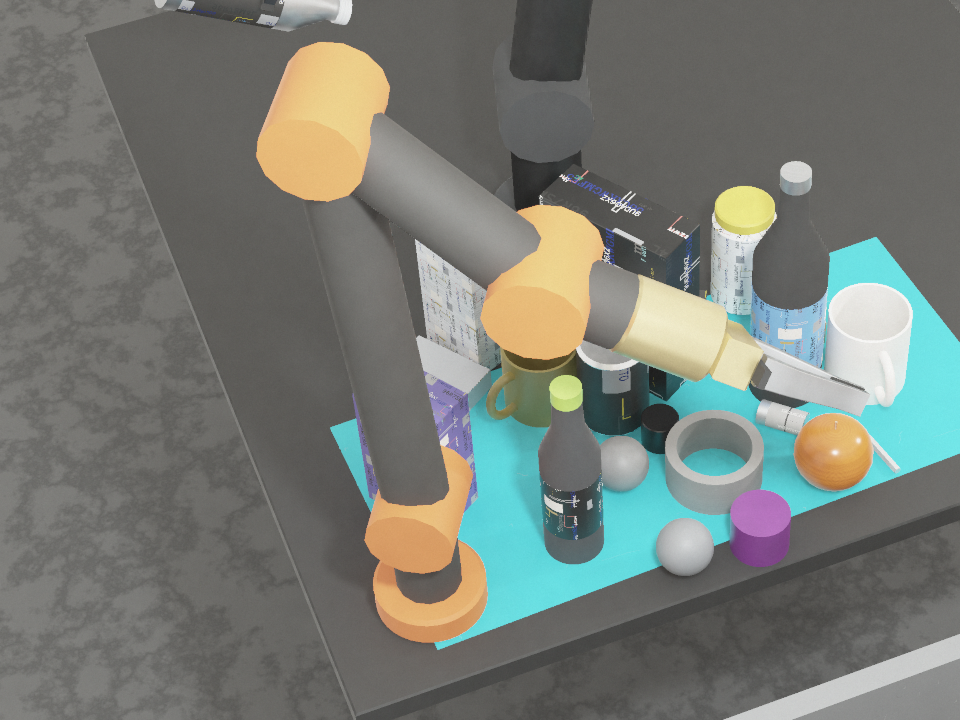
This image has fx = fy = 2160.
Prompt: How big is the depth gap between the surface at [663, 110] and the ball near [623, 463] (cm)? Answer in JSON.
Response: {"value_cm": 43}

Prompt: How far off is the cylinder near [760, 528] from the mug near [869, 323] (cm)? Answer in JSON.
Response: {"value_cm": 31}

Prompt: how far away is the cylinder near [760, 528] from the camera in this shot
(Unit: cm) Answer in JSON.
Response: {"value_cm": 209}

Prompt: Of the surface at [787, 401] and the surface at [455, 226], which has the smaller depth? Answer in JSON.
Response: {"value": "surface at [455, 226]"}

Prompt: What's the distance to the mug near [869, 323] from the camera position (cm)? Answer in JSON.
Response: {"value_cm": 228}

